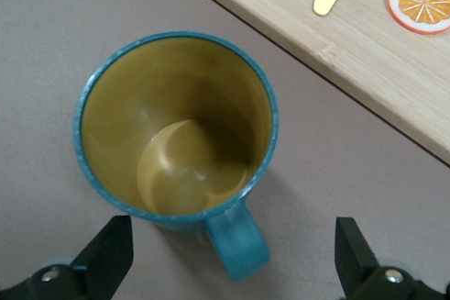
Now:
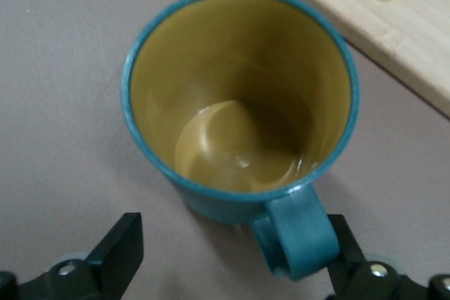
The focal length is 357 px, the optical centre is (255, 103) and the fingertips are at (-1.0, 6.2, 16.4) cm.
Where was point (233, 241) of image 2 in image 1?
[198, 246]
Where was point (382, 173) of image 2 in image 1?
[326, 175]
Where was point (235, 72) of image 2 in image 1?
[184, 97]
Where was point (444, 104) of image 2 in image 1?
[379, 108]
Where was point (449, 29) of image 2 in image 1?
[381, 39]
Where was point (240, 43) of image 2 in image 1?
[183, 75]
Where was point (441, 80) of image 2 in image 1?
[374, 87]
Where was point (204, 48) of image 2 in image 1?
[151, 83]
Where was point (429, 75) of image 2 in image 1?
[364, 83]
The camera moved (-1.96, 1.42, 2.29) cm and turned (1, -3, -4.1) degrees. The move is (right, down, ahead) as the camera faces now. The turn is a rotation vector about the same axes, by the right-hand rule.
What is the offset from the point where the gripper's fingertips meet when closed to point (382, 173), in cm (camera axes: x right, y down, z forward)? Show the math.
In image 1: (326, 175)
Lens distortion: small
With the camera's turn undone = (326, 175) rotated by (-1, 3, 4.1) degrees = (340, 188)
Disparity in x = 340 − 382 = -42 px
Pixels from centre = 340 − 255 = 85 px
Depth = (focal length × move right − pixels from centre × move ahead) / disparity = (357 × (-1.96) − 85 × 2.29) / (-42) = (-699.72 − 194.65) / (-42) = -894.37 / (-42) = 21.3 cm
Right of the camera = (x − centre x) × depth / focal length = (382 − 255) × 21.3 / 357 = 7.6 cm
Down from the camera = (y − centre y) × depth / focal length = (173 − 103) × 21.3 / 357 = 4.2 cm
Offset = (right, down, depth) − fingertips = (7.6, 4.2, 21.3) − (-1.0, 6.2, 16.4) = (8.6, -2.0, 4.9) cm
Between the fingers? no
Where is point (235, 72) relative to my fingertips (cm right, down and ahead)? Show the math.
In image 1: (184, 97)
Lens distortion: small
With the camera's turn undone = (184, 97) rotated by (-1, 3, 4.1) degrees = (204, 99)
Disparity in x = 204 − 235 = -31 px
Pixels from centre = 204 − 255 = -51 px
Depth = (focal length × move right − pixels from centre × move ahead) / disparity = (357 × (-1.96) − (-51) × 2.29) / (-31) = (-699.72 − (-116.79)) / (-31) = -582.93 / (-31) = 18.8 cm
Right of the camera = (x − centre x) × depth / focal length = (235 − 255) × 18.8 / 357 = -1.1 cm
Down from the camera = (y − centre y) × depth / focal length = (72 − 103) × 18.8 / 357 = -1.6 cm
Offset = (right, down, depth) − fingertips = (-1.1, -1.6, 18.8) − (-1.0, 6.2, 16.4) = (-0.1, -7.8, 2.4) cm
Between the fingers? no
